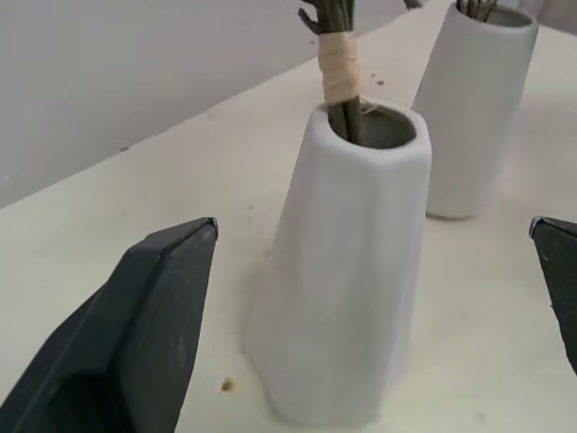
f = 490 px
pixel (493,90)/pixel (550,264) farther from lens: Pixel (493,90).
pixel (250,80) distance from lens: 48.0 cm.
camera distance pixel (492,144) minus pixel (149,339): 23.5 cm.
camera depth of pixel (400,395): 23.2 cm.
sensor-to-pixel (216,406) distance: 22.5 cm.
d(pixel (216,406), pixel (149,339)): 17.0 cm.
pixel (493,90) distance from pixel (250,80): 26.1 cm.
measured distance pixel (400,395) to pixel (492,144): 17.1 cm.
